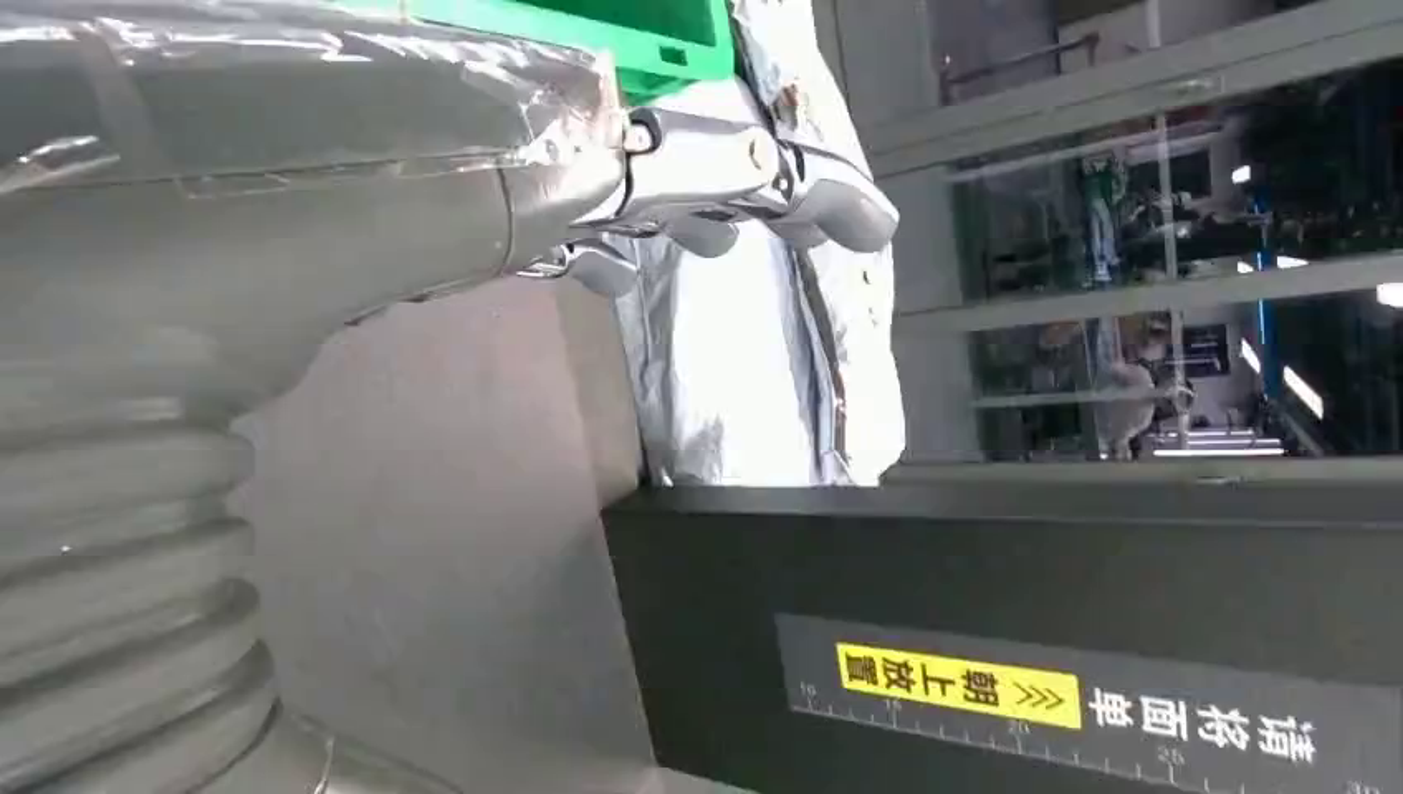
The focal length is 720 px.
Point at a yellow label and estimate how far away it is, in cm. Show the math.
Position in the image: (967, 685)
Edge pixels: (838, 662), (1079, 703)
Size in the image = √((1079 − 838)² + (703 − 662)²) = 244 px
Real size ≈ 8.6 cm
Distance = focal length × real size ÷ size in the image = 720 × 8.6 ÷ 244 = 25.4 cm
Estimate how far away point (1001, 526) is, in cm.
24.1
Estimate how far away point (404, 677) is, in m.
0.254
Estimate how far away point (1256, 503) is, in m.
0.214
